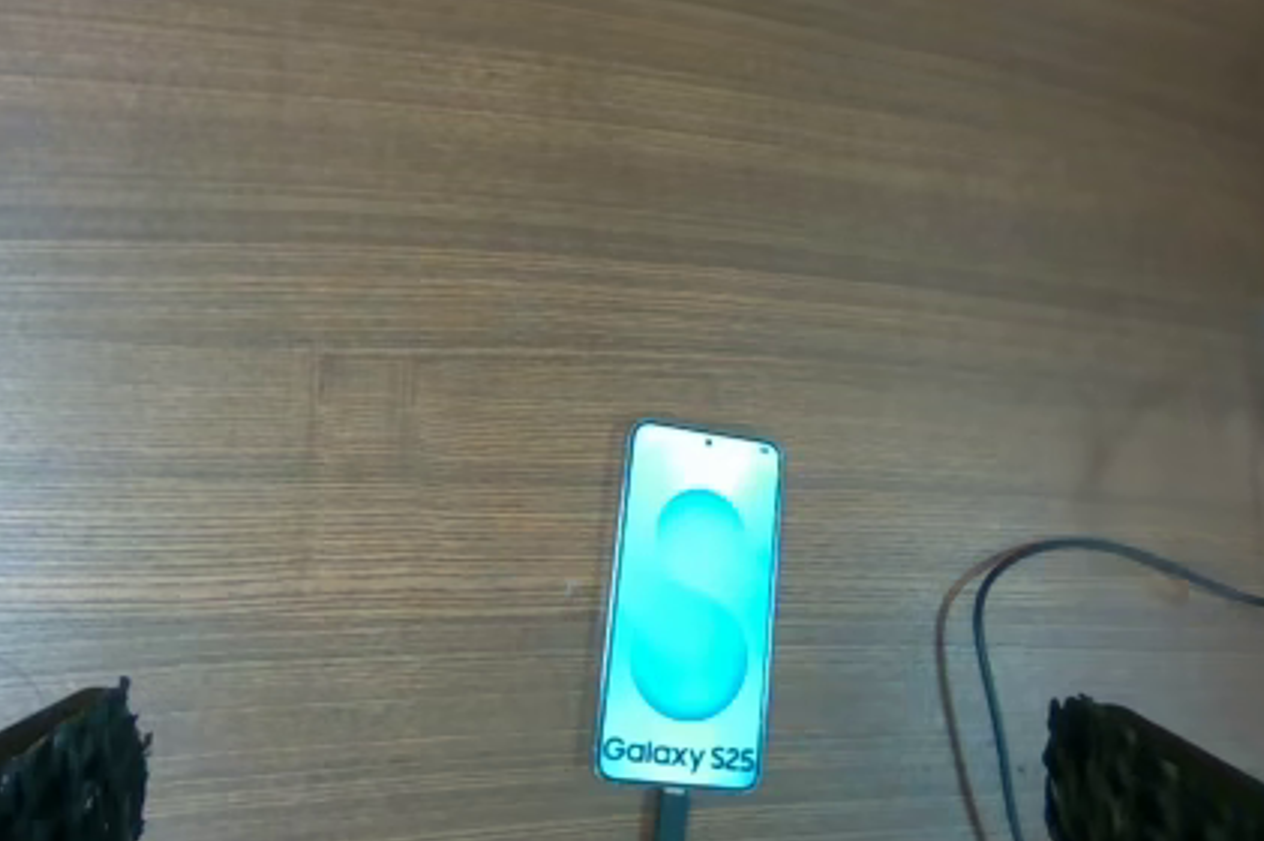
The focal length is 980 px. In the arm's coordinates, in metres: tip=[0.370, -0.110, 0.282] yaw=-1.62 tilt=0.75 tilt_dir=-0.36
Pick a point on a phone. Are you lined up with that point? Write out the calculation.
Phone: at (695, 560)
Where the gripper would land, going straight down: (395, 671)
Gap right in the image ~ 0.119 m
Gap up in the image ~ 0.046 m
Image right, in the arm's axes = (cos(yaw), sin(yaw)) = (cos(-1.62), sin(-1.62)) = (-0.049, -0.999)
Image up, in the arm's axes = (-sin(yaw), cos(yaw)) = (0.999, -0.049)
Move = gap right * image right + gap up * image up = 0.119 * (-0.049, -0.999) + 0.046 * (0.999, -0.049) = (0.040, -0.121) m
Target = tip + move = (0.370, -0.110) + (0.040, -0.121) = (0.410, -0.231) m
Distance to move = sqrt(0.040**2 + (-0.121)**2) = 0.127 m
Lined up (within 0.02 m)? 0.127 >= 0.02, so no
